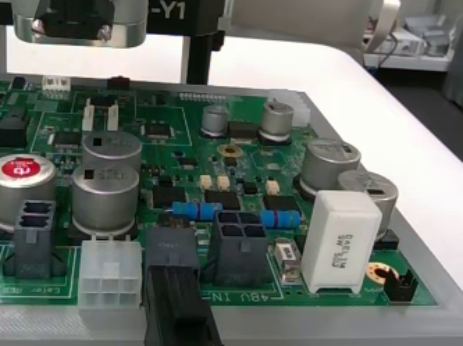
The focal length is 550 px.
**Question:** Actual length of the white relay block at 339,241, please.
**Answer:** around 0.024m

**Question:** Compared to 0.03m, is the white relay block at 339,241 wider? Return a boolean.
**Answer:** false

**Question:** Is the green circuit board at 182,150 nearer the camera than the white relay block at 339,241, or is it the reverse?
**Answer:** the white relay block

